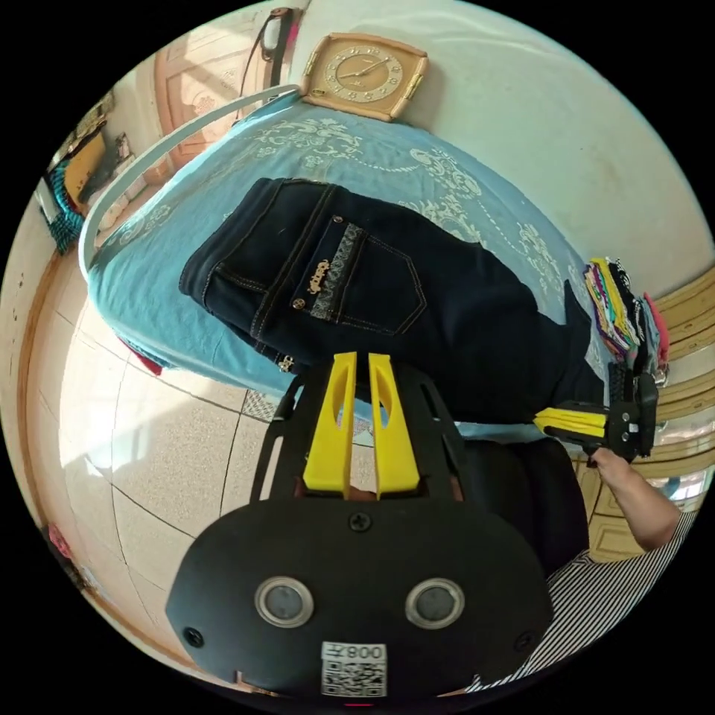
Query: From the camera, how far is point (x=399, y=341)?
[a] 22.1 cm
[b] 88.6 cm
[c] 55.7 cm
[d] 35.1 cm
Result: [d] 35.1 cm
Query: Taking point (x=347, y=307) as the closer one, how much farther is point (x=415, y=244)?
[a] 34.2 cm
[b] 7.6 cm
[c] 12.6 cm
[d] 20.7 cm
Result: [b] 7.6 cm
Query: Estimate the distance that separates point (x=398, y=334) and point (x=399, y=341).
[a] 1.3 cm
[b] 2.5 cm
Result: [a] 1.3 cm
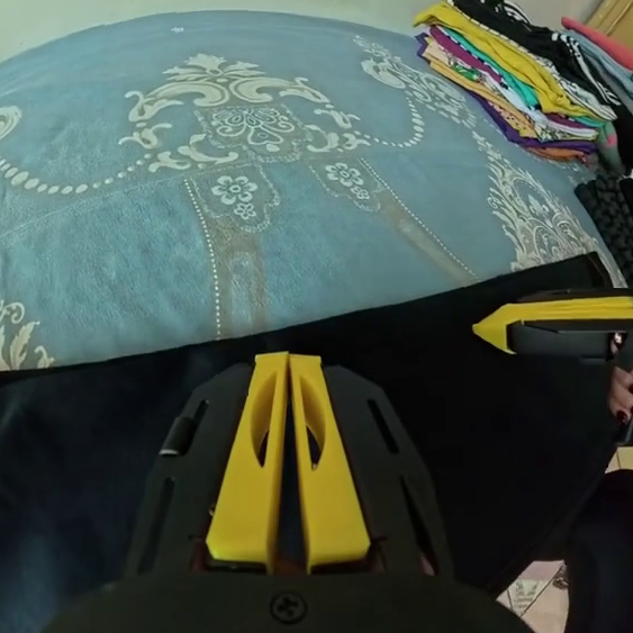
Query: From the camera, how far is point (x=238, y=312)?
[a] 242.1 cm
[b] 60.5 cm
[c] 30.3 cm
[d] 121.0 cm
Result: [c] 30.3 cm
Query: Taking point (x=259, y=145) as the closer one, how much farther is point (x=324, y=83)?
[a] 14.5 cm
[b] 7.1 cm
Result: [a] 14.5 cm
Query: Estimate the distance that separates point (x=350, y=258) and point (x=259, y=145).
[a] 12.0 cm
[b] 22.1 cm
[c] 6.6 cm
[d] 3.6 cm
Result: [b] 22.1 cm
